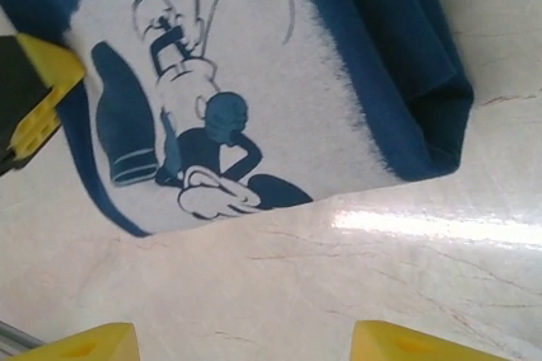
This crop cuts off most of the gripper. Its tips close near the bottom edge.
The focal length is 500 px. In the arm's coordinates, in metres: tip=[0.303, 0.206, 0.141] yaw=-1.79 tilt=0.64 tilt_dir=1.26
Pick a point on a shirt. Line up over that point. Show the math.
Shirt: pixel (368, 5)
Going straight down, the gripper lands at: (419, 166)
Error right in the picture ≈ -0.029 m
Error up in the picture ≈ 0.049 m
Picture right, in the arm's axes = (cos(yaw), sin(yaw)) = (cos(-1.79), sin(-1.79)) = (-0.217, -0.976)
Picture up, in the arm's axes = (-sin(yaw), cos(yaw)) = (0.976, -0.217)
Move = error right × picture right + error up × picture up = -0.029 × (-0.217, -0.976) + 0.049 × (0.976, -0.217) = (0.054, 0.018) m
New position = tip + move = (0.303, 0.206) + (0.054, 0.018) = (0.357, 0.224) m
Distance to move = √(0.054² + 0.018²) = 0.057 m
Lined up to begin with (within 0.02 m)? 0.057 ≥ 0.02, so no
